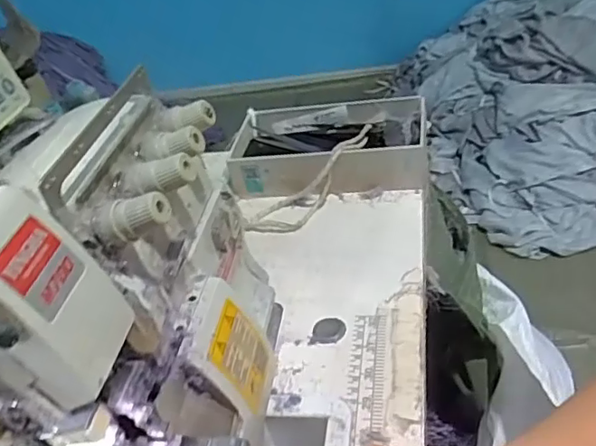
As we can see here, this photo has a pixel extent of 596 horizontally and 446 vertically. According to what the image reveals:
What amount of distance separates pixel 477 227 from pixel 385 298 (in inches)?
44.78

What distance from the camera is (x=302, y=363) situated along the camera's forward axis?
452mm

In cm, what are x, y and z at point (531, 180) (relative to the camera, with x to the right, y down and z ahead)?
(64.7, -11.9, 160.7)

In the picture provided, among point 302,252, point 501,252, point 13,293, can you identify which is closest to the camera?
point 13,293

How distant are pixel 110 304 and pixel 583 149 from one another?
160.2cm

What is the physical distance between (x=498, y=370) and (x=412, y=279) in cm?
16.8

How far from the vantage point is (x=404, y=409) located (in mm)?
404

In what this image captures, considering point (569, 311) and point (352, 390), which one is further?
point (569, 311)

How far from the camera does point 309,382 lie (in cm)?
43.5

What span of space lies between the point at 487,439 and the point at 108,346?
483 mm

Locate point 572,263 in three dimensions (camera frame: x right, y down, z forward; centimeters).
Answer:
(71.9, 10.6, 151.9)

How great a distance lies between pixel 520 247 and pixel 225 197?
4.151ft

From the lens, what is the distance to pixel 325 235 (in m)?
0.569

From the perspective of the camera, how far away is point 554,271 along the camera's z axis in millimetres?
1536

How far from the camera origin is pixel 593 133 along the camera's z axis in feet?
5.235

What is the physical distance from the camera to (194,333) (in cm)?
34.7

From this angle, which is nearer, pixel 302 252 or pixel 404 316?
pixel 404 316

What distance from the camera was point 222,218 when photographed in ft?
1.391

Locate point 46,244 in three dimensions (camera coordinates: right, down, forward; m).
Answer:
(-0.103, 0.009, 0.240)

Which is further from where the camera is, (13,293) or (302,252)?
(302,252)

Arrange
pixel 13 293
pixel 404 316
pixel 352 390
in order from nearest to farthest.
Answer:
pixel 13 293, pixel 352 390, pixel 404 316

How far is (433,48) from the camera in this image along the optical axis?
2.001m

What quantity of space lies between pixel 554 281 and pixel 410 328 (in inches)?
49.45
